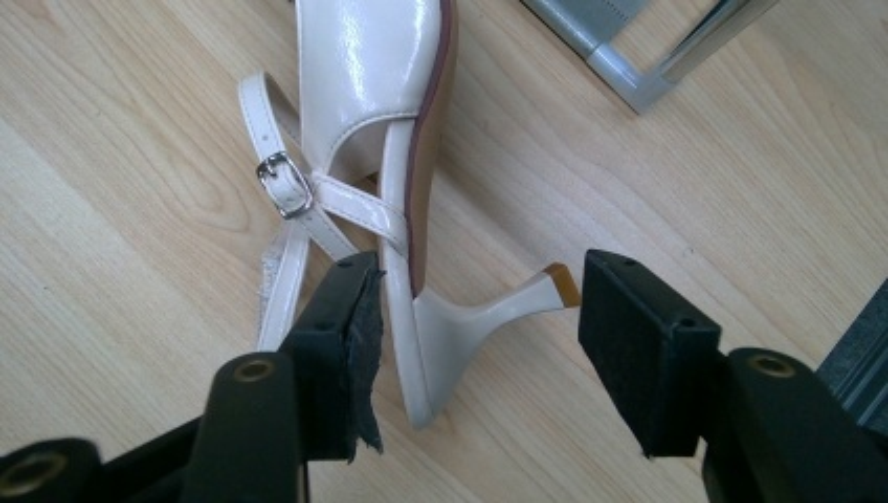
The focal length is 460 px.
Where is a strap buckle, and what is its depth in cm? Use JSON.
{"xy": [285, 183], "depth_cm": 12.8}
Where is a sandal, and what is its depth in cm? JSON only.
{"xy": [378, 47], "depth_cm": 12.9}
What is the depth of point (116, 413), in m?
0.170
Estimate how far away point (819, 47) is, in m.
0.222
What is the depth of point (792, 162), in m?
0.214
